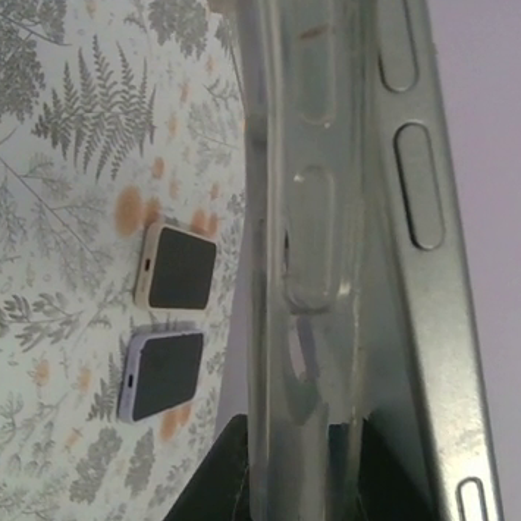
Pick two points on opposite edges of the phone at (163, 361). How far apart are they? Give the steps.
True span ≈ 7.4 cm
Endpoints: (155, 414), (168, 331)
Span in the image = √((168 - 155)² + (414 - 331)²) = 84 px
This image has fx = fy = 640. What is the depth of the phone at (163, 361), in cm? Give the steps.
Distance from the camera = focal length × true span / span in the image = 640 × 7.4 / 84 = 56.4 cm
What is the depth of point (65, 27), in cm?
39.4
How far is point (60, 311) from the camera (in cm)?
43.1
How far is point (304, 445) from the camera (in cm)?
6.9
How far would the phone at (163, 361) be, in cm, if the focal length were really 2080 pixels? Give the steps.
Distance from the camera = focal length × true span / span in the image = 2080 × 7.4 / 84 = 183.2 cm
